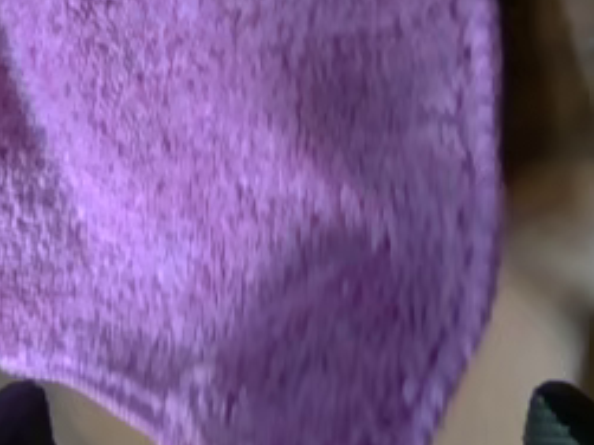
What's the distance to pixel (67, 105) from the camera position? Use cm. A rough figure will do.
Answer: 15 cm
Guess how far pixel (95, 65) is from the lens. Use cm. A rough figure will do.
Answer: 14 cm
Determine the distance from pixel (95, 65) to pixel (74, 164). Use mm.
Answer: 27 mm
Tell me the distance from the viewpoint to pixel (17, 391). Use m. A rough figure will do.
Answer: 0.09 m
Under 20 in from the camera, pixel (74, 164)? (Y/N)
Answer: Y
